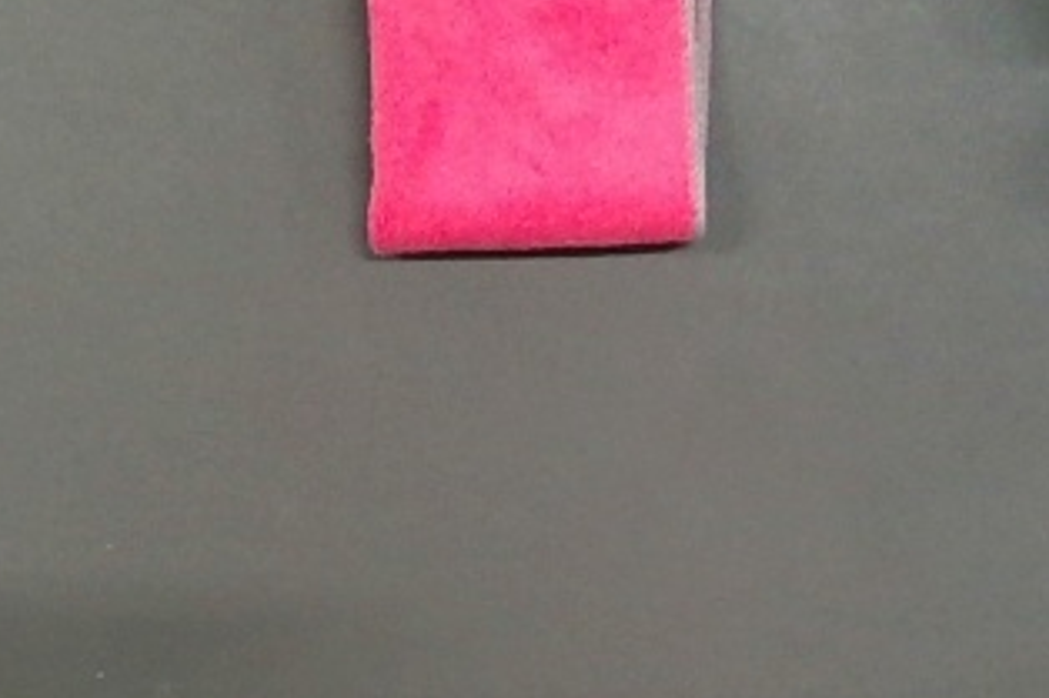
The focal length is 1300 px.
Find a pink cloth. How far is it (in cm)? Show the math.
Pixel: (536, 51)
Opposite edges: (372, 81), (703, 81)
Size in pixels = 703 − 372 = 331 px
Real size ≈ 11.8 cm
Depth = focal length × real size ÷ size in pixels = 1300 × 11.8 ÷ 331 = 46.3 cm
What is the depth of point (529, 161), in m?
0.463
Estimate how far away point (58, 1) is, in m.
0.474
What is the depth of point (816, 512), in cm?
50.0
